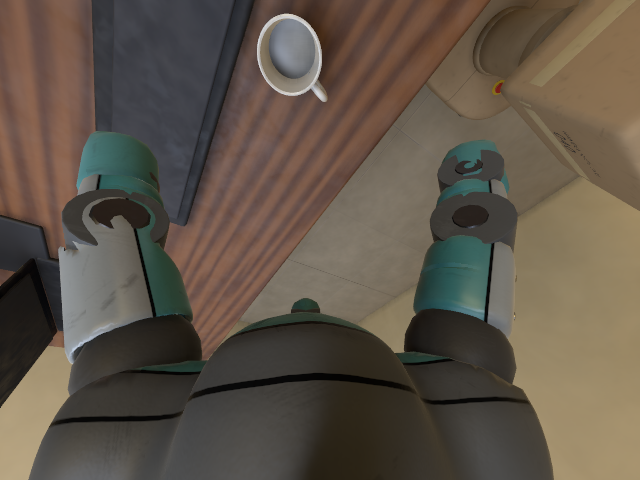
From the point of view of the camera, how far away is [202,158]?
1.578ft

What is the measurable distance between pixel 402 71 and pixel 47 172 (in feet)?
2.522

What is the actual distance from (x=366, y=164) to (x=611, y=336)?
149.4 centimetres

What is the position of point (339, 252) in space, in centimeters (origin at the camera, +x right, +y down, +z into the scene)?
(15.7, 10.1, 185.2)

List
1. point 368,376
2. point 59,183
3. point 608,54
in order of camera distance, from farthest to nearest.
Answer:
point 59,183
point 608,54
point 368,376

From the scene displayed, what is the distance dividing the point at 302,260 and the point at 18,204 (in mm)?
1485

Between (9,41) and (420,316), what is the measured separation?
67.4 cm

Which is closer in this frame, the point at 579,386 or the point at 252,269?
the point at 252,269

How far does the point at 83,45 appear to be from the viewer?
36.5cm

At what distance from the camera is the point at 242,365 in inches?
1.15

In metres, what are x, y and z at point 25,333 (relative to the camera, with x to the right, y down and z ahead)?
(-0.953, 0.303, 0.745)

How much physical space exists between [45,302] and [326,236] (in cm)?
138.2

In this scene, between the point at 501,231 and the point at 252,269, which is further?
the point at 252,269

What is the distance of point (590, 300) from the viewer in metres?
1.235

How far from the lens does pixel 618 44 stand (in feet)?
1.112

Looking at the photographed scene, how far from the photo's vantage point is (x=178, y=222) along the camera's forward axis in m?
0.595

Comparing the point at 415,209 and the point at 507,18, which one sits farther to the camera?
the point at 415,209

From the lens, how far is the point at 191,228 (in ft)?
2.101

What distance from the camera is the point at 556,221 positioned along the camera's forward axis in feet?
4.846

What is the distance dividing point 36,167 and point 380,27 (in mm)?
745

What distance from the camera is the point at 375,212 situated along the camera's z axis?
1581mm

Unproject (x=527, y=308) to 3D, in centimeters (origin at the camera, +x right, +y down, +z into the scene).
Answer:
(130.4, 43.1, 144.7)

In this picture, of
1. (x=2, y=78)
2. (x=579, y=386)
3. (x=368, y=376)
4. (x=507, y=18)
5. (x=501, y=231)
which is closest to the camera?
(x=368, y=376)
